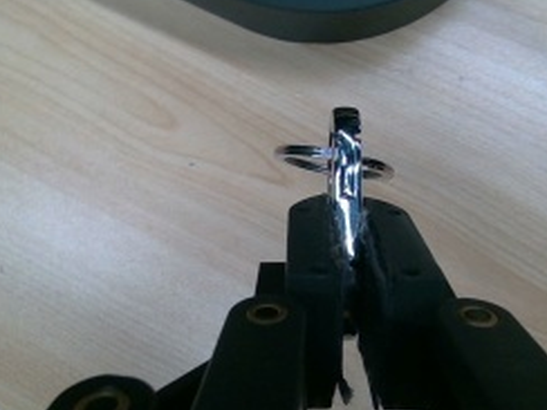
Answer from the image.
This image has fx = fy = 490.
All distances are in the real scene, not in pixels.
As the crow flies, the spot at pixel x=411, y=276 to the spot at pixel x=43, y=229 is seventeen centimetres.
Comparing the spot at pixel x=274, y=187 with the spot at pixel x=411, y=276, the nearer to the camera is the spot at pixel x=411, y=276.
Measured from the camera, the spot at pixel x=429, y=281 is eight centimetres away.
